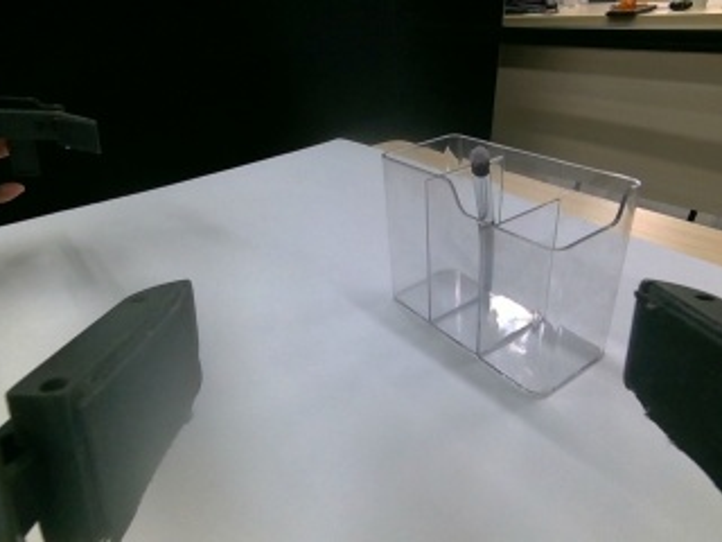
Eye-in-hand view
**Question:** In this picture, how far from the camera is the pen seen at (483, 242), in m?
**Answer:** 0.23 metres

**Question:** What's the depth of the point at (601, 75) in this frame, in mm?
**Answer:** 1383 millimetres

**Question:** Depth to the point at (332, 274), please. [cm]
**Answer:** 37 centimetres

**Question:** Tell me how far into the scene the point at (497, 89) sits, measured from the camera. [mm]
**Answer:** 1667 millimetres

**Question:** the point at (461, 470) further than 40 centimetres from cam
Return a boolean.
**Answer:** false

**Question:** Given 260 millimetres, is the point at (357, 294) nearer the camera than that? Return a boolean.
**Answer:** false

